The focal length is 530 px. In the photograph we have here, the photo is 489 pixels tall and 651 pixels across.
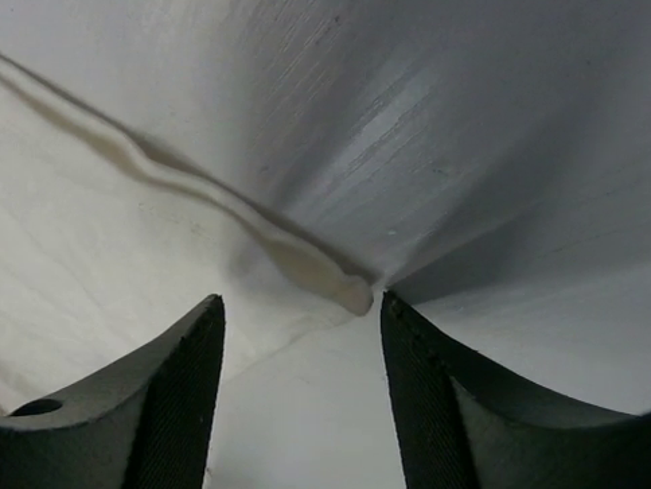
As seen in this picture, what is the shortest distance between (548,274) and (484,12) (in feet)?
0.217

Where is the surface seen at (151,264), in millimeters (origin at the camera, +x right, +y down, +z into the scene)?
(-58, 7, 173)

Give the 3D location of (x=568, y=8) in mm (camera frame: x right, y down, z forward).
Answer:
(35, -34, 75)

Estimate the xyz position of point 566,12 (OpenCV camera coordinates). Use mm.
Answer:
(35, -33, 75)

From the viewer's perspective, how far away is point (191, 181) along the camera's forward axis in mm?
131

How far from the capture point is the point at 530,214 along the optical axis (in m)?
0.109

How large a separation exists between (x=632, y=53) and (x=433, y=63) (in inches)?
1.14

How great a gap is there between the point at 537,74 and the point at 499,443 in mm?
57

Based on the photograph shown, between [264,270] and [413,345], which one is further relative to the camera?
[264,270]

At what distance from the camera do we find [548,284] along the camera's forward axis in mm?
126

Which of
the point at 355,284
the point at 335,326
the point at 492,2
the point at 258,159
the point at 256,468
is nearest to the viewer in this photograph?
the point at 492,2

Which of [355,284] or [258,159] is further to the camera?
[355,284]

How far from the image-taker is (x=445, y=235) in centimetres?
12.2

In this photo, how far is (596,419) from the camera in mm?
68

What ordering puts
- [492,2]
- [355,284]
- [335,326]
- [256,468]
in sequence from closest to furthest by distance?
[492,2] < [355,284] < [335,326] < [256,468]

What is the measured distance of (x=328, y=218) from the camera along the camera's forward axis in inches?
5.08

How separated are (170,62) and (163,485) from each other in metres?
0.076

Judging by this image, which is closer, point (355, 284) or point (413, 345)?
point (413, 345)

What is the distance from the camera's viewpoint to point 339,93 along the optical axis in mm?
98

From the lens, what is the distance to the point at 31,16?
103mm

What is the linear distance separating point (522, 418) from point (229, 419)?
260mm

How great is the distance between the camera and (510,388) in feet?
0.278

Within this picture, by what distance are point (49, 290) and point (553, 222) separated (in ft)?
0.659
